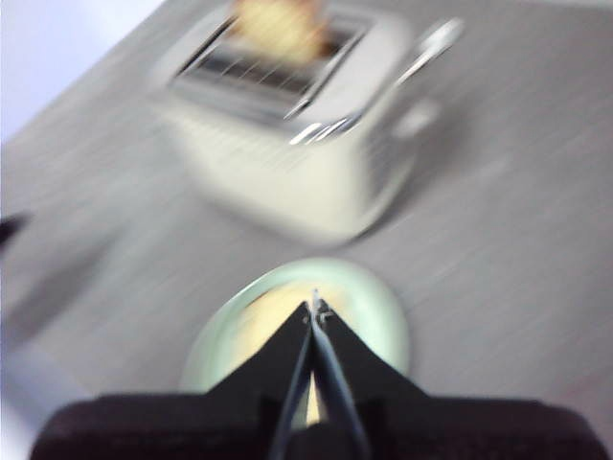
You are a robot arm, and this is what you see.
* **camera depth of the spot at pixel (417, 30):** 70 centimeters
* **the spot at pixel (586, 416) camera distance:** 36 centimeters
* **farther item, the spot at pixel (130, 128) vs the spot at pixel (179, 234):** The spot at pixel (130, 128)
